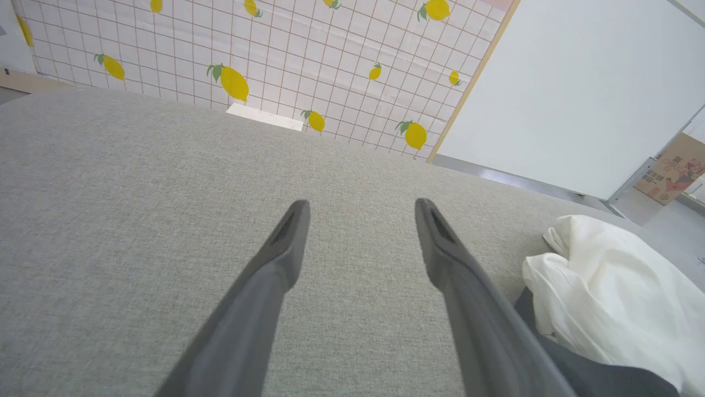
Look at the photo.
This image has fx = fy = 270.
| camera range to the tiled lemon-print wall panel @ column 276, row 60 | 77 cm |
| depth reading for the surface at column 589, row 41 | 93 cm |
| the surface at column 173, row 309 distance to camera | 15 cm |
